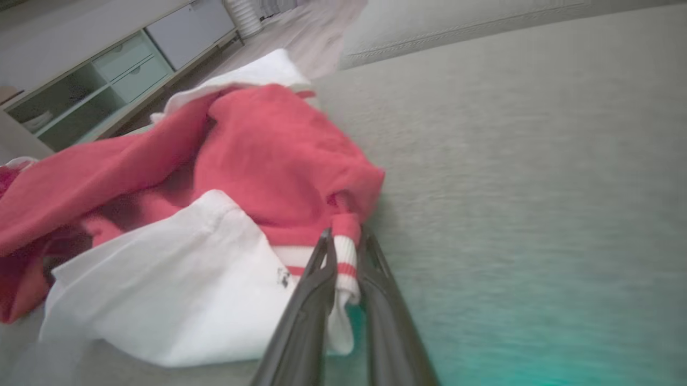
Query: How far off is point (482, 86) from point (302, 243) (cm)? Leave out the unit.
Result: 14.1
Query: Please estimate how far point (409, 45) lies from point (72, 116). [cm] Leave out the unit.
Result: 211.9
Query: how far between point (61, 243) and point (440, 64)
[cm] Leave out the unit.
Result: 28.9
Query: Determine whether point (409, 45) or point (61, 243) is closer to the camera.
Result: point (61, 243)
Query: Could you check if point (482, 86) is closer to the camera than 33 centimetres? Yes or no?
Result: Yes
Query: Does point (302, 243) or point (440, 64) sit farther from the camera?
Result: point (440, 64)
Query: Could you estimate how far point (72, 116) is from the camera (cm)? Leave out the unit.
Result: 153.4
